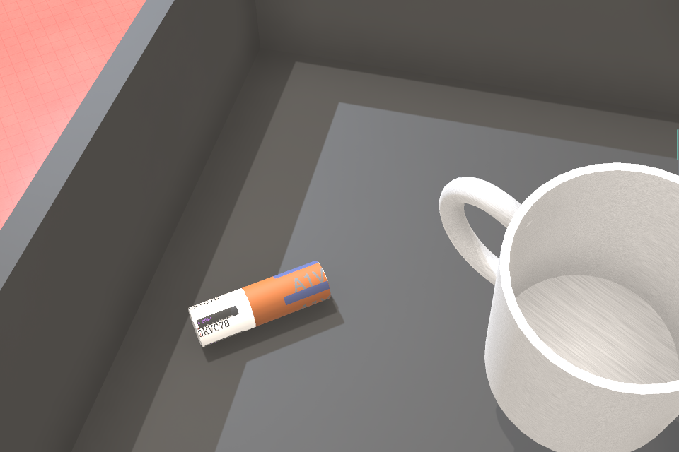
How do the mug at (581,303) and the battery at (259,303) compare, which is closer to the camera? The mug
Find the distance between the spot at (523,403) and the camera. 11.8 inches
I need the actual distance from the battery at (259,303) to the mug at (581,303), not the on-screen one. 6.1 inches
camera distance: the spot at (525,44) less than the spot at (646,433)? No
